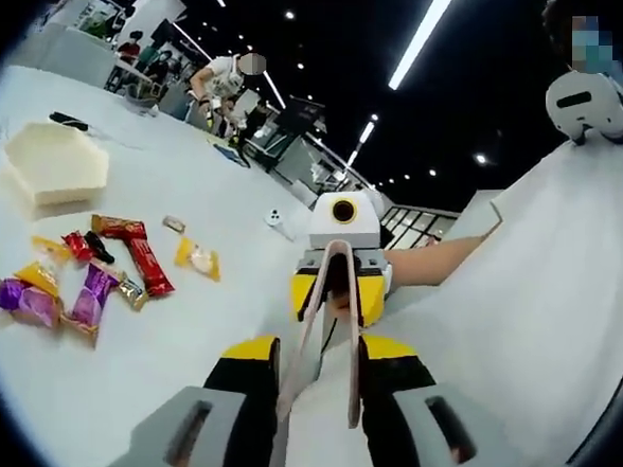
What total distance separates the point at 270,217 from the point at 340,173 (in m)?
5.149

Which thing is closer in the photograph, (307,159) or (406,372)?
(406,372)

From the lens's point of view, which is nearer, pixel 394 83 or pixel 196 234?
pixel 196 234

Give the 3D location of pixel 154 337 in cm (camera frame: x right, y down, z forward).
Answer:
(-15.0, 9.9, 15.7)

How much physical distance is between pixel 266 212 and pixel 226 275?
0.523 meters

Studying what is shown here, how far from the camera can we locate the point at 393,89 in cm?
236.2

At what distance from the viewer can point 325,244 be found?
0.814ft

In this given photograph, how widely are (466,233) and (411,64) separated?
203.2 cm

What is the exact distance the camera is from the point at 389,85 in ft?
7.651

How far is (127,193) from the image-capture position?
0.279m

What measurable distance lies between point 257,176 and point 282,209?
0.468m

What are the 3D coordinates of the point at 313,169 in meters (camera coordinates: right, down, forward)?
(0.040, -1.628, 5.581)

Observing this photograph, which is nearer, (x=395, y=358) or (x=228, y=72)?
(x=395, y=358)

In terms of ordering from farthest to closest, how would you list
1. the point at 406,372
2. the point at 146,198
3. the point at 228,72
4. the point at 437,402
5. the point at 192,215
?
the point at 228,72
the point at 192,215
the point at 146,198
the point at 406,372
the point at 437,402

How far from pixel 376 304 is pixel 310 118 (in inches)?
77.39

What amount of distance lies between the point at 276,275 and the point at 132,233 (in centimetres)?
30.5

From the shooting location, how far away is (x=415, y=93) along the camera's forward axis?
8.304 ft

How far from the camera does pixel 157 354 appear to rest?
0.146 metres

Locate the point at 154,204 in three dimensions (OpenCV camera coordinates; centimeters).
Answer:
(-27.7, -5.0, 32.1)

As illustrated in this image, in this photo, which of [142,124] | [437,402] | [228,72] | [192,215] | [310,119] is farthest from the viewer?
[310,119]

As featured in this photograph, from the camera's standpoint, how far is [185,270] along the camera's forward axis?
0.893 feet

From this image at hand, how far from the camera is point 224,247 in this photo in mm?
405

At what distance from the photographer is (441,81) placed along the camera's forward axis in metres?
1.944
